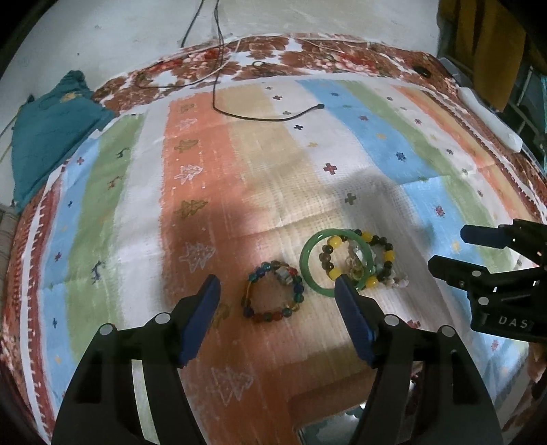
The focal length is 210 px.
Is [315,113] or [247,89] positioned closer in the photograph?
[315,113]

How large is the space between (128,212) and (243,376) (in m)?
0.24

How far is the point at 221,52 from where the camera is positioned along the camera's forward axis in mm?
528

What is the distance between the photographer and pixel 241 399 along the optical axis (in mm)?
134

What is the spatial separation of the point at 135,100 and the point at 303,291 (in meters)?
0.66

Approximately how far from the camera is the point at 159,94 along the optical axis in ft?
1.40

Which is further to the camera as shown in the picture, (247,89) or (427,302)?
(247,89)

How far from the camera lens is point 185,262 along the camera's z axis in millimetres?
206

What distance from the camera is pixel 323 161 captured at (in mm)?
284

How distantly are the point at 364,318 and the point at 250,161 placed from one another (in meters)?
0.26

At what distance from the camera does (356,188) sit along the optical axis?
0.845ft

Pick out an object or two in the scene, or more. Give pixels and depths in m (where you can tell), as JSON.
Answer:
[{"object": "black cable", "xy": [273, 119]}, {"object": "teal cloth", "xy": [51, 126]}, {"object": "multicoloured bead bracelet", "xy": [273, 294]}, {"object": "green bangle", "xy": [304, 265]}, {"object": "striped cloth", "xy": [259, 164], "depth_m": 0.281}, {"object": "white bar", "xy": [492, 116]}]

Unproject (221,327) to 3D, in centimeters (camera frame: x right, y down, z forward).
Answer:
(-5.1, 9.4, 17.2)

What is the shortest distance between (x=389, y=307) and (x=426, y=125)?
0.47m

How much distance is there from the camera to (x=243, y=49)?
531mm

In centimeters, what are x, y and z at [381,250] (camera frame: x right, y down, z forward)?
(11.9, 2.8, 21.8)

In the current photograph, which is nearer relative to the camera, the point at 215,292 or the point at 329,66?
the point at 215,292

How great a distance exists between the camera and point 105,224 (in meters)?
0.22
